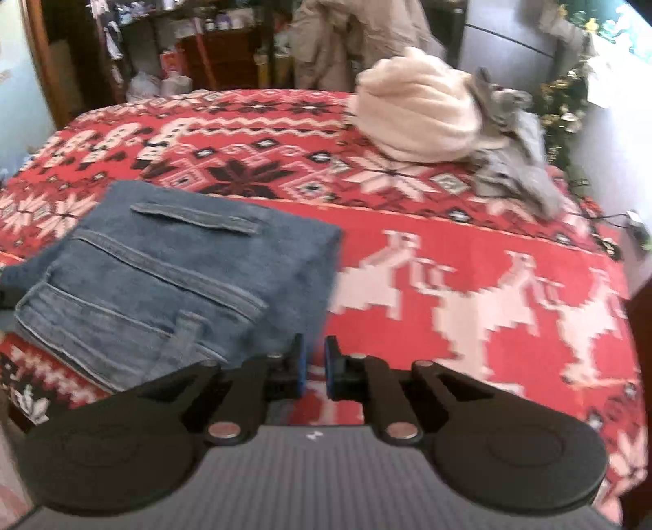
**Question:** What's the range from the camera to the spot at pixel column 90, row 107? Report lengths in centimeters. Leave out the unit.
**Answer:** 178.0

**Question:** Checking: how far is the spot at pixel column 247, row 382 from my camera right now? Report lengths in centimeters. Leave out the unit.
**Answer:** 7.7

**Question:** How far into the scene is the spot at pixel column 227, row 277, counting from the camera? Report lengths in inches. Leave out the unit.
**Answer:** 7.0

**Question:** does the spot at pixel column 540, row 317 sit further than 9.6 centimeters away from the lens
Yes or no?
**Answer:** yes

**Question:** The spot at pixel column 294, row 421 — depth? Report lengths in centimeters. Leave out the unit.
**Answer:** 15.0

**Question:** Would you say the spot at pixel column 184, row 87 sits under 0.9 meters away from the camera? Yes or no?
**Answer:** no

